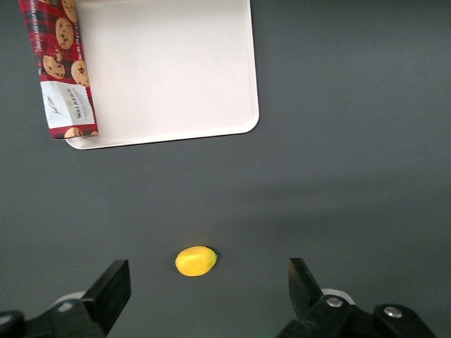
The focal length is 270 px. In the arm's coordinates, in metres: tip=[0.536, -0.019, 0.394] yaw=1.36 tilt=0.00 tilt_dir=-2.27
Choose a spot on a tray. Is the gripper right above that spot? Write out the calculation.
Tray: at (171, 63)
Going straight down, the gripper lands at: (220, 167)
Error right in the picture: about -0.087 m
Error up in the picture: about 0.198 m
Picture right, in the arm's axes = (cos(yaw), sin(yaw)) = (cos(1.36), sin(1.36)) = (0.209, 0.978)
Picture up, in the arm's axes = (-sin(yaw), cos(yaw)) = (-0.978, 0.209)
Move = error right * picture right + error up * picture up = -0.087 * (0.209, 0.978) + 0.198 * (-0.978, 0.209) = (-0.212, -0.044) m
Target = tip + move = (0.536, -0.019) + (-0.212, -0.044) = (0.324, -0.063) m
Length of the move = sqrt((-0.212)^2 + (-0.044)^2) = 0.217 m
Lined up (within 0.02 m)? 0.217 >= 0.02, so no
